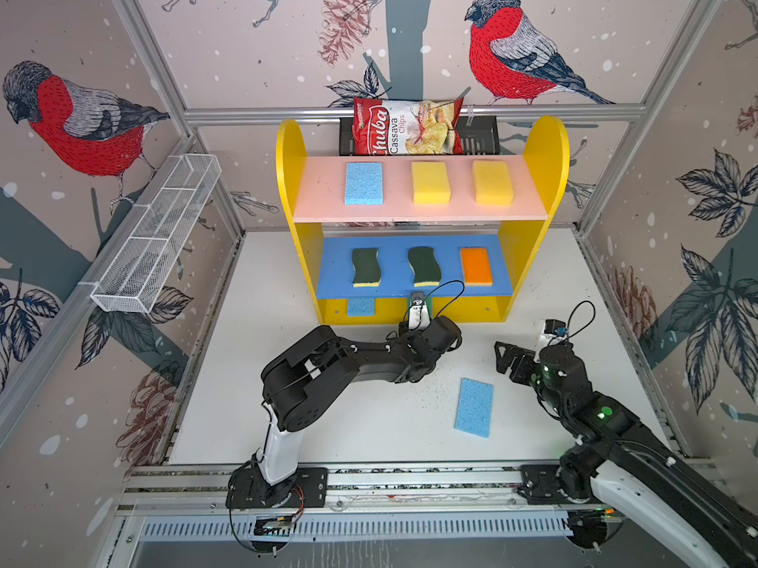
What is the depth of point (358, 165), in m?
0.773
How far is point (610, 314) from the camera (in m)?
1.031
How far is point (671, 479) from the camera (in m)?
0.492
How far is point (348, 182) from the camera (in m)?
0.736
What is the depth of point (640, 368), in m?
0.949
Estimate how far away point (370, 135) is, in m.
0.896
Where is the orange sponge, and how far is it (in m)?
(476, 263), 0.933 m
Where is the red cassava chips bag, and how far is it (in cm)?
(381, 127), 89.0 cm
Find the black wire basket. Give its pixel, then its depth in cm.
(481, 137), 95.6 cm
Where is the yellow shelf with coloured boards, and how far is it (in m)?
(370, 234), 1.255 m
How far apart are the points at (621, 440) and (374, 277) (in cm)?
57.9
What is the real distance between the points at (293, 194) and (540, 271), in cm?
77.9
